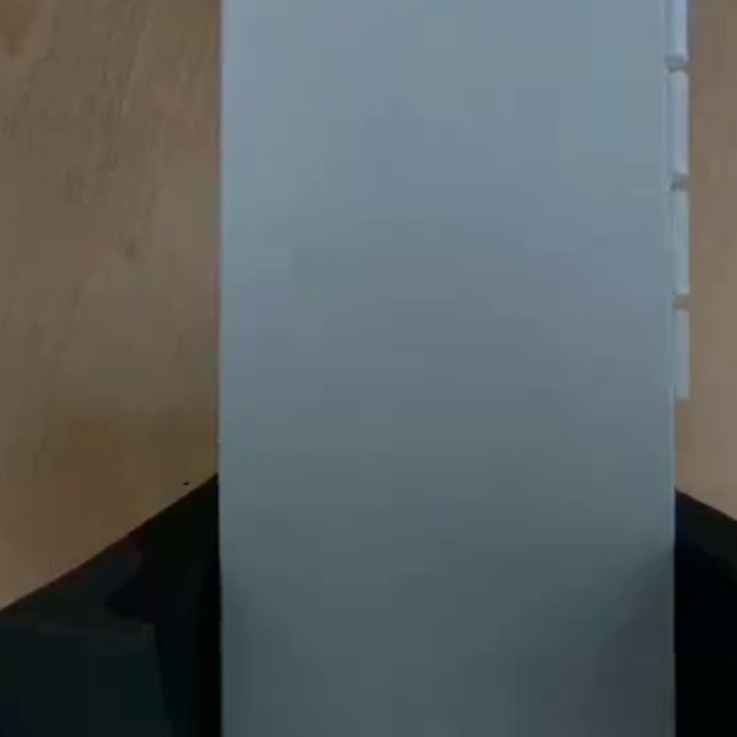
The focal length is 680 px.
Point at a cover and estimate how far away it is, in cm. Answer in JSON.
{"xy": [441, 341], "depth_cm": 7.3}
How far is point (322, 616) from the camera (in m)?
0.073
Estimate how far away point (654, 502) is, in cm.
7.2
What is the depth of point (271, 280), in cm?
7.4
